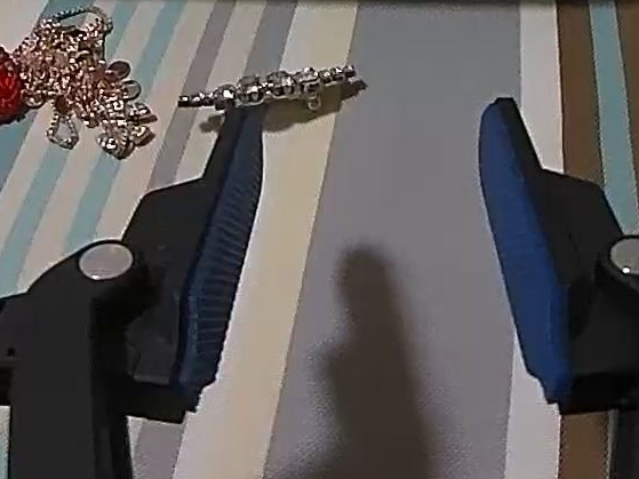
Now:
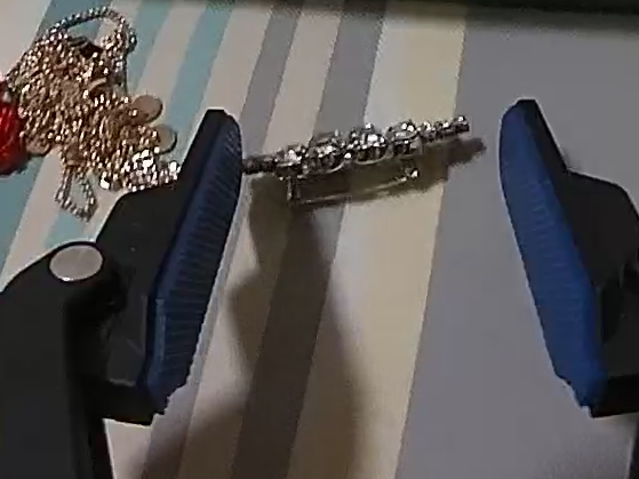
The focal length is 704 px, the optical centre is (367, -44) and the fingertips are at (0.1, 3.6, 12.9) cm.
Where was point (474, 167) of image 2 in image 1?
[359, 100]
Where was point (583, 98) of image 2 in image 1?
[448, 55]
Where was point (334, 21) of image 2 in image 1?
[261, 5]
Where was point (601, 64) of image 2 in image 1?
[464, 30]
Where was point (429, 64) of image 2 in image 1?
[330, 29]
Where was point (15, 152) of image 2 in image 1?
[16, 105]
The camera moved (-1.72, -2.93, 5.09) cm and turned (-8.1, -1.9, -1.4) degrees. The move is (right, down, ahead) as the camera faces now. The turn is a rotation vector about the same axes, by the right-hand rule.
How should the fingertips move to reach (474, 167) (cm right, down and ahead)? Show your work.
In image 1: (359, 100)
Lens distortion: small
Without the rotation = (359, 100) rotated by (8.1, 1.9, 1.4) degrees = (380, -1)
Disparity in y = -1 - 167 = -168 px
Pixels from centre = -1 - (-44) = 43 px
Depth = (focal length · move down - pixels from centre · move ahead) / disparity = (704 · (-2.93) - 43 · 5.09) / (-168) = (-2062.72 - 218.87) / (-168) = -2281.59 / (-168) = 13.6 cm
Right of the camera ≈ 2.2 cm
Down from the camera ≈ 4.2 cm
Offset = (right, down, depth) - fingertips = (2.2, 4.2, 13.6) - (0.1, 3.6, 12.9) = (2.1, 0.6, 0.7) cm
Would the fingertips close on that exact spot? maybe
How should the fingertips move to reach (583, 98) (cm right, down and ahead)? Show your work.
In image 1: (448, 55)
Lens distortion: small
Without the rotation = (448, 55) rotated by (8.1, 1.9, 1.4) degrees = (470, -43)
Disparity in y = -43 - 98 = -141 px
Pixels from centre = -43 - (-44) = 1 px
Depth = (focal length · move down - pixels from centre · move ahead) / disparity = (704 · (-2.93) - 1 · 5.09) / (-141) = (-2062.72 - 5.09) / (-141) = -2067.81 / (-141) = 14.7 cm
Right of the camera ≈ 4.7 cm
Down from the camera ≈ 3.1 cm
Offset = (right, down, depth) - fingertips = (4.7, 3.1, 14.7) - (0.1, 3.6, 12.9) = (4.6, -0.5, 1.8) cm
Would the fingertips close on that exact spot? no
